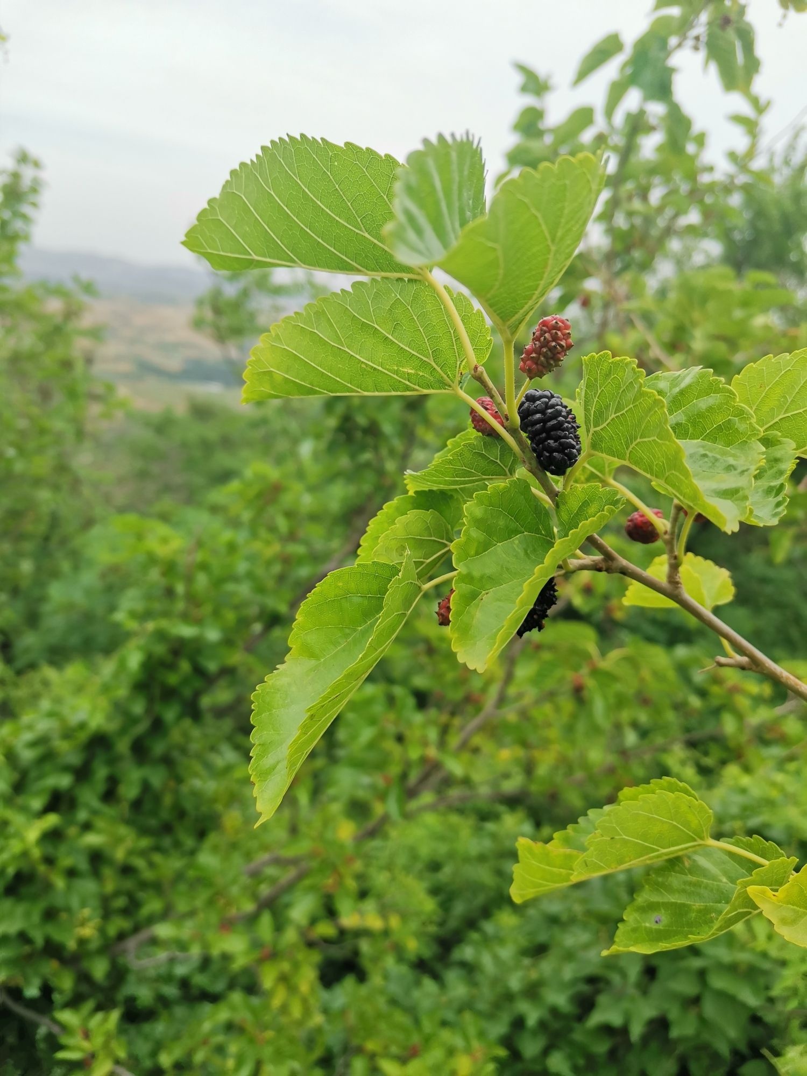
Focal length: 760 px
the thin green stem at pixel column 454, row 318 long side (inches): 1.1
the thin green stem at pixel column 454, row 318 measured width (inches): 0.1
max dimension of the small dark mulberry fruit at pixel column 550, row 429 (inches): 0.9
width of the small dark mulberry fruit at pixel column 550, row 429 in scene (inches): 0.5
